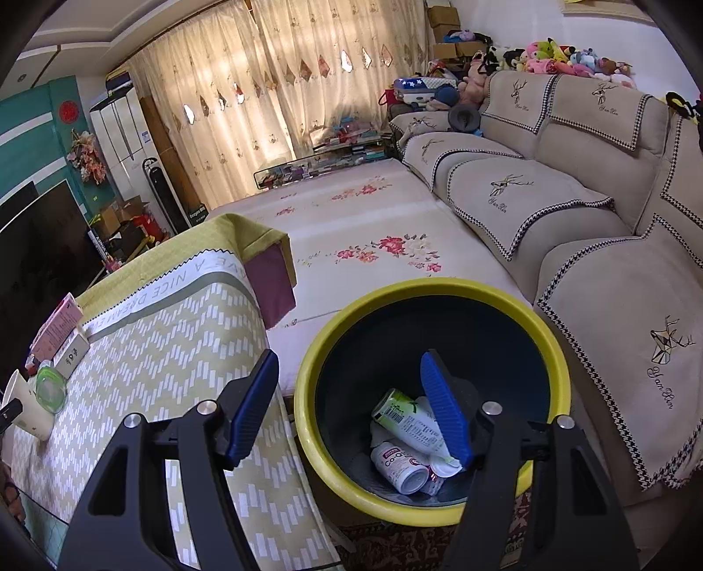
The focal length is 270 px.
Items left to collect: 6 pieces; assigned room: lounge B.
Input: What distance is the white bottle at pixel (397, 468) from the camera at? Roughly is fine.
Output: 280 millimeters
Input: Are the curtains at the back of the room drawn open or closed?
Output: Drawn closed
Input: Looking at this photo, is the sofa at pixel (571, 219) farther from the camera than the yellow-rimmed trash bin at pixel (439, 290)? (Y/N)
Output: Y
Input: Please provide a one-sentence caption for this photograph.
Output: A gripper is positioned in a living room beside a table, a sofa and a waste container.
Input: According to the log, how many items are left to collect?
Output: 6 pieces
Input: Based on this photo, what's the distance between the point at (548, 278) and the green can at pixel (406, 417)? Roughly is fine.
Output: 579 millimeters
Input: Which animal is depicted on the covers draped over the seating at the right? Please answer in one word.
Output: Deer
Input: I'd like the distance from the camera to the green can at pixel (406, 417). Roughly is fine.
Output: 308 millimeters
